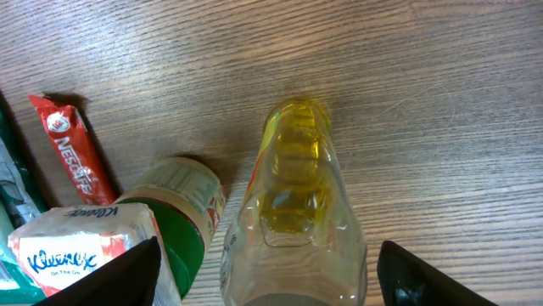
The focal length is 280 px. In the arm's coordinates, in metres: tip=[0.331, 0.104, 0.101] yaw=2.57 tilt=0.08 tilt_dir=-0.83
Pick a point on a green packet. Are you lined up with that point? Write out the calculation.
Green packet: at (23, 206)
Spot straight below the gripper: (282, 138)
Gap right in the picture ≈ -0.216 m
Gap up in the picture ≈ -0.065 m
Picture right, in the arm's axes = (cos(yaw), sin(yaw)) = (cos(2.57), sin(2.57)) = (-0.841, 0.541)
Picture up, in the arm's axes = (-sin(yaw), cos(yaw)) = (-0.541, -0.841)
Move = gap right × picture right + gap up × picture up = -0.216 × (-0.841, 0.541) + (-0.065) × (-0.541, -0.841) = (0.217, -0.062) m
Target = tip + move = (0.331, 0.104) + (0.217, -0.062) = (0.548, 0.042) m
Distance to move = √(0.217² + (-0.062)²) = 0.226 m
Lined up (within 0.02 m)? 0.226 ≥ 0.02, so no
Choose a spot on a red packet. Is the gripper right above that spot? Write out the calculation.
Red packet: at (63, 123)
Spot straight below the gripper: (282, 138)
Gap right in the picture ≈ -0.160 m
Gap up in the picture ≈ 0.009 m
Picture right, in the arm's axes = (cos(yaw), sin(yaw)) = (cos(2.57), sin(2.57)) = (-0.841, 0.541)
Picture up, in the arm's axes = (-sin(yaw), cos(yaw)) = (-0.541, -0.841)
Move = gap right × picture right + gap up × picture up = -0.160 × (-0.841, 0.541) + 0.009 × (-0.541, -0.841) = (0.130, -0.094) m
Target = tip + move = (0.331, 0.104) + (0.130, -0.094) = (0.461, 0.010) m
Distance to move = √(0.130² + (-0.094)²) = 0.160 m
Lined up (within 0.02 m)? 0.160 ≥ 0.02, so no
